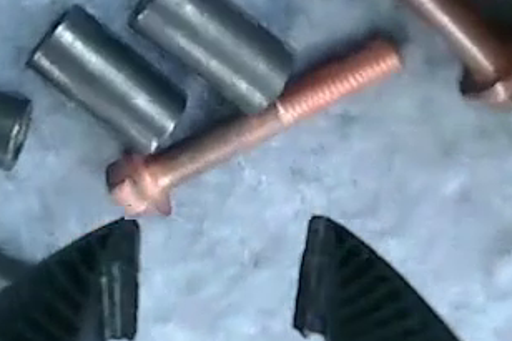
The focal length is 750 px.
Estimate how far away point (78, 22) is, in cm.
16.4
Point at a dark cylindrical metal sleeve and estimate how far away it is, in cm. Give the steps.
Location: (183, 12)
Endpoints: (192, 69), (238, 7)
Apparent span = √((238 - 192)² + (69 - 7)²) = 77 px
Physical span ≈ 1.7 cm
Distance from the camera = focal length × physical span / apparent span = 750 × 1.7 / 77 = 16.6 cm
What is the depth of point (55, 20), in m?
0.17
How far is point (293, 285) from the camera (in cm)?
20.7
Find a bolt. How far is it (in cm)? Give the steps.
Location: (142, 182)
Endpoints: (115, 199), (398, 69)
Apparent span = √((398 - 115)² + (199 - 69)²) = 311 px
Physical span ≈ 7.3 cm
Distance from the camera = focal length × physical span / apparent span = 750 × 7.3 / 311 = 17.6 cm
